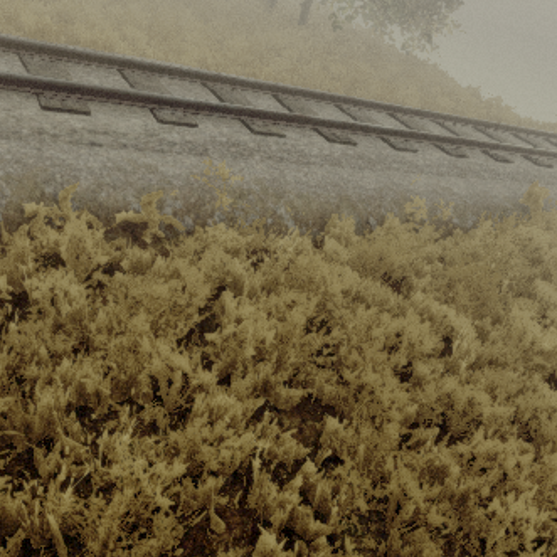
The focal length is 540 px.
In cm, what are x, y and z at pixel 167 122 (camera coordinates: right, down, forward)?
(-144, -204, 734)

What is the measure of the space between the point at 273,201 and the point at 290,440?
363 cm

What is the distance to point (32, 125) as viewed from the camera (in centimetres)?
631

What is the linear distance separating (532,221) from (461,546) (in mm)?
6193

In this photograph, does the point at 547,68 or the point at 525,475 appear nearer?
the point at 525,475

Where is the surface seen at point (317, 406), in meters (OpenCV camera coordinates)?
(0.35, 1.13, 4.63)

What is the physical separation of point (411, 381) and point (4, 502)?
3487 millimetres

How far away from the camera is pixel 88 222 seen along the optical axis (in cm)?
568

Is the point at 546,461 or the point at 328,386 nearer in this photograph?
the point at 546,461

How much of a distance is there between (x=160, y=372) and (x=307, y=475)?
129cm

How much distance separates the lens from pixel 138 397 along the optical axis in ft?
13.5

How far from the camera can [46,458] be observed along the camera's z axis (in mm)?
3410

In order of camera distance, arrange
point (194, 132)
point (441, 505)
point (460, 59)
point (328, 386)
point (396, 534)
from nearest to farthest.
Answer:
1. point (396, 534)
2. point (441, 505)
3. point (328, 386)
4. point (194, 132)
5. point (460, 59)

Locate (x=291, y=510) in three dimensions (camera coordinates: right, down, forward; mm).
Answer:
(97, 1555, 3491)

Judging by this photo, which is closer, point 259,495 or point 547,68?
point 259,495

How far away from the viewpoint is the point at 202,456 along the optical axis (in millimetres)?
3577

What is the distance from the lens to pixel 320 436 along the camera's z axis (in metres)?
4.34

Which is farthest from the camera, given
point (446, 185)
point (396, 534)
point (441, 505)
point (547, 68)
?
point (547, 68)

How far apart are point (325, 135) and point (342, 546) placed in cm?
668

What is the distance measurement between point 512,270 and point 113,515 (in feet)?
21.3

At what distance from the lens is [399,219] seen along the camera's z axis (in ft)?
25.8

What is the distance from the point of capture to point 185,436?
3634 mm
